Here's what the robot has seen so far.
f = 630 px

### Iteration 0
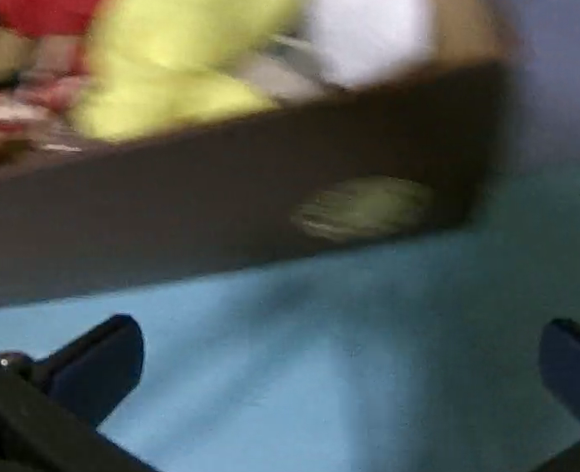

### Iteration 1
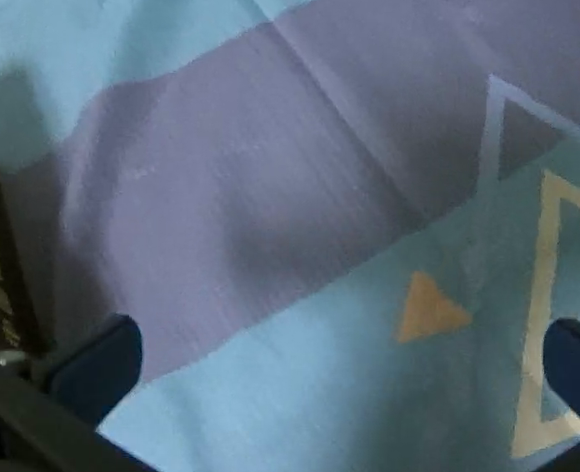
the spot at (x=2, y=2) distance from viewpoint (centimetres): 41.1
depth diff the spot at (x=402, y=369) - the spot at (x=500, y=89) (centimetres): -5.0
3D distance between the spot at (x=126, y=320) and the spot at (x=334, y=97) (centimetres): 21.2
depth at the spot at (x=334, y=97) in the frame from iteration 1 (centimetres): 31.5
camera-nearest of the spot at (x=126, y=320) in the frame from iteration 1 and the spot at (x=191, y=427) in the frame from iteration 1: spot at (x=126, y=320) in the frame from iteration 1
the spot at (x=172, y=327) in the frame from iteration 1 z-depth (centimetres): 27.5
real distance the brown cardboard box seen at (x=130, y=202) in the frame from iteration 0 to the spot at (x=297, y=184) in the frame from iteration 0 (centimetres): 5.2
